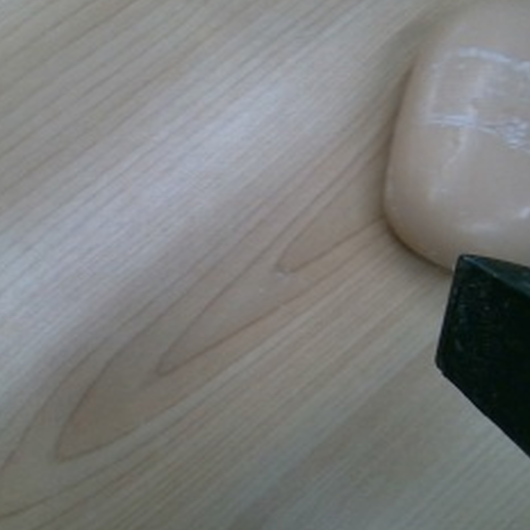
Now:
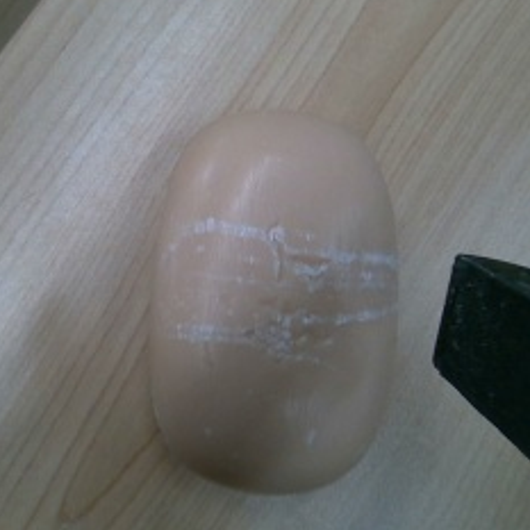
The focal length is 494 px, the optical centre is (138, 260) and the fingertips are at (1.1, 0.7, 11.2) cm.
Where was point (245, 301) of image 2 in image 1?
[493, 105]
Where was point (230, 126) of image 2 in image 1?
[488, 2]
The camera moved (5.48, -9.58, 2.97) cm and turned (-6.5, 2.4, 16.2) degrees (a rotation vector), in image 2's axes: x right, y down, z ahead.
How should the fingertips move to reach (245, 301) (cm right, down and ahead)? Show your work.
Same point in image 1: (493, 105)
Lens distortion: small
Without the rotation = (493, 105) rotated by (6.5, -2.4, -16.2) degrees = (415, -48)
Parallax in y = -48 - 301 = -349 px
Pixels from centre = -48 - 260 = -308 px
Depth = (focal length * move down - pixels from centre * move ahead) / parallax = (494 * (-9.58) - (-308) * 2.97) / (-349) = (-4732.52 - (-914.76)) / (-349) = -3817.76 / (-349) = 10.9 cm
Right of the camera = (x - centre x) * depth / focal length = (245 - 138) * 10.9 / 494 = 2.4 cm
Down from the camera = (y - centre y) * depth / focal length = (301 - 260) * 10.9 / 494 = 0.9 cm
Offset = (right, down, depth) - fingertips = (2.4, 0.9, 10.9) - (1.1, 0.7, 11.2) = (1.3, 0.2, -0.3) cm
Would closing now pinch that exact spot? yes
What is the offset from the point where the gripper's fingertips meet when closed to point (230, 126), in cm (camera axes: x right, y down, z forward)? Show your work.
Same point in image 1: (488, 2)
Lens distortion: small
Without the rotation = (488, 2) rotated by (6.5, -2.4, -16.2) degrees = (387, -158)
Parallax in y = -158 - 126 = -284 px
Pixels from centre = -158 - 260 = -418 px
Depth = (focal length * move down - pixels from centre * move ahead) / parallax = (494 * (-9.58) - (-418) * 2.97) / (-284) = (-4732.52 - (-1241.46)) / (-284) = -3491.06 / (-284) = 12.3 cm
Right of the camera = (x - centre x) * depth / focal length = (230 - 138) * 12.3 / 494 = 2.3 cm
Down from the camera = (y - centre y) * depth / focal length = (126 - 260) * 12.3 / 494 = -3.3 cm
Offset = (right, down, depth) - fingertips = (2.3, -3.3, 12.3) - (1.1, 0.7, 11.2) = (1.2, -4.0, 1.1) cm
Would closing now pinch that exact spot? no
